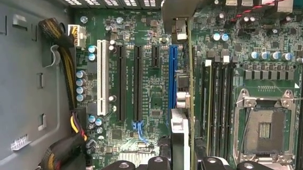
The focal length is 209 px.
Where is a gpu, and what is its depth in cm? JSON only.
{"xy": [180, 137], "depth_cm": 13.1}
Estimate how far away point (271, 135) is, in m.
0.26
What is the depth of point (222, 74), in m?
0.25
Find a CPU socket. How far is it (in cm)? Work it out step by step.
Pixel: (266, 129)
Edge pixels: (263, 161), (264, 97)
Size in the image = √((264 - 263)² + (161 - 97)²) = 64 px
Physical size ≈ 8.0 cm
Distance = focal length × physical size / size in the image = 209 × 8.0 / 64 = 26.1 cm
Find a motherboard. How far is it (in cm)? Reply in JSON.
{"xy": [143, 105], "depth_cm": 25.1}
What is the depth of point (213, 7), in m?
0.24
